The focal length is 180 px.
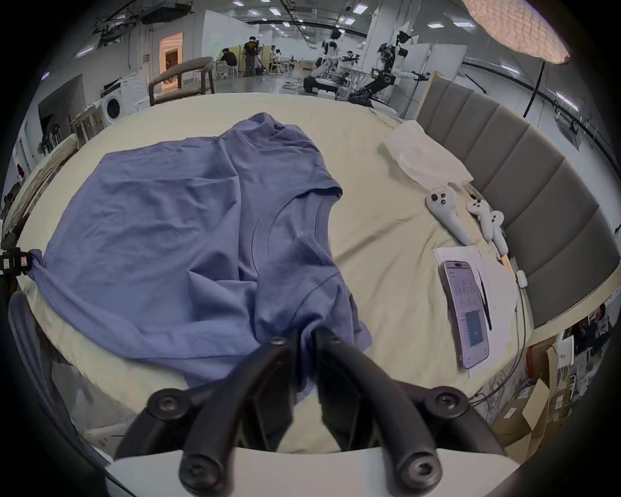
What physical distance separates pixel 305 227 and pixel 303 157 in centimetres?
16.8

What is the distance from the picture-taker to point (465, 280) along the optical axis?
22.4 centimetres

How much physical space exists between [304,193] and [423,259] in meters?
0.20

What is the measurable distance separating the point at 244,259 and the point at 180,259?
7.2 cm

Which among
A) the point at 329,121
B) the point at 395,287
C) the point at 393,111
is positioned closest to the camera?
the point at 395,287

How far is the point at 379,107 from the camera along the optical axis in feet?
5.94

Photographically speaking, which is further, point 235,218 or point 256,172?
point 256,172

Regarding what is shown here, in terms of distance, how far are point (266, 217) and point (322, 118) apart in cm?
48.5

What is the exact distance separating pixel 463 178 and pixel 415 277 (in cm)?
39.6

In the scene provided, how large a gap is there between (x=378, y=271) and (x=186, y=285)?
0.711 feet

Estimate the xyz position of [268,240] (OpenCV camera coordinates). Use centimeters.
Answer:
(-4.8, -0.9, 20.4)

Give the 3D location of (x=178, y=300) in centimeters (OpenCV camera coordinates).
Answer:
(-12.9, 5.0, 14.5)

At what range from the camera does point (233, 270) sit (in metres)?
0.18

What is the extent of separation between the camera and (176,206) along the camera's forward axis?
20.4 centimetres

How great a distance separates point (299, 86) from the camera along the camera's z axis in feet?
10.33

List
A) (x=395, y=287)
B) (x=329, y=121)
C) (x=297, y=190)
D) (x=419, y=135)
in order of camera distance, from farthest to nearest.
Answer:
(x=329, y=121) > (x=419, y=135) > (x=297, y=190) > (x=395, y=287)

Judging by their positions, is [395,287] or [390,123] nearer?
[395,287]

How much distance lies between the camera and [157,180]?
221 mm

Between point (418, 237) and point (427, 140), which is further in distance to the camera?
point (427, 140)

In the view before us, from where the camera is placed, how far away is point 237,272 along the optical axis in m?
0.18

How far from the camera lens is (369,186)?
12.36 inches

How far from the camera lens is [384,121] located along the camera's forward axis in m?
0.63

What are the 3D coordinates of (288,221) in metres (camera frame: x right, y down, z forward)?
(-0.028, -0.034, 0.223)
